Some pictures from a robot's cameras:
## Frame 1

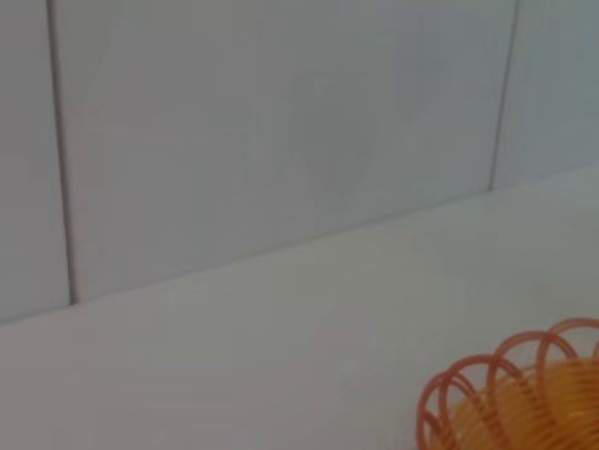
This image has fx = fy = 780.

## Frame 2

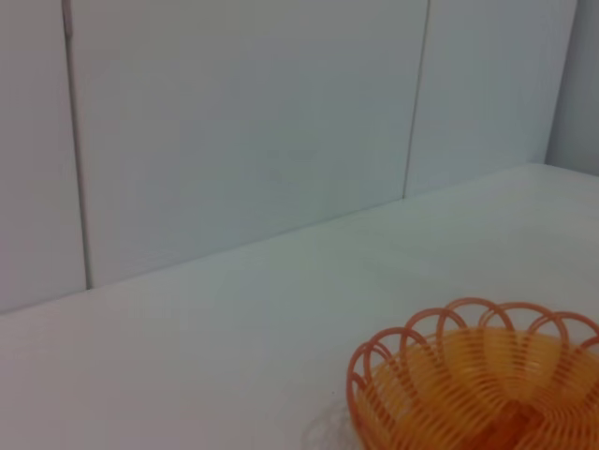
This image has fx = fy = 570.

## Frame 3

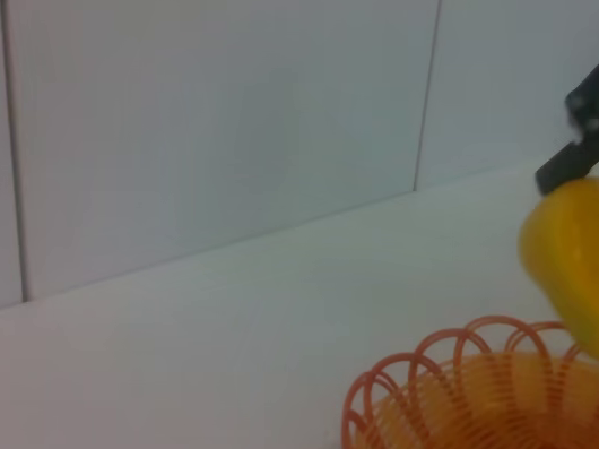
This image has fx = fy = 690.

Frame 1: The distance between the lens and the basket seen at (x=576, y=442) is 32.1 cm.
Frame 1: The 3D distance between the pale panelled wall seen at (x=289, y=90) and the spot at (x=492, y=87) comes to 21.5 cm.
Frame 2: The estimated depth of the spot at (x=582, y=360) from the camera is 32.5 cm.
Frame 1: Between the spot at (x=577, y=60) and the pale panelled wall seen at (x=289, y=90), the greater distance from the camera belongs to the spot at (x=577, y=60).
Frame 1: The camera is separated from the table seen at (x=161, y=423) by 34.5 cm.
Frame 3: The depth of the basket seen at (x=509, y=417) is 32.2 cm.
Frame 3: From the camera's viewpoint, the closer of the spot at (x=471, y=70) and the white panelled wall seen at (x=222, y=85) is the white panelled wall seen at (x=222, y=85).
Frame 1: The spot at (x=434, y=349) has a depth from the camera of 41.8 cm.
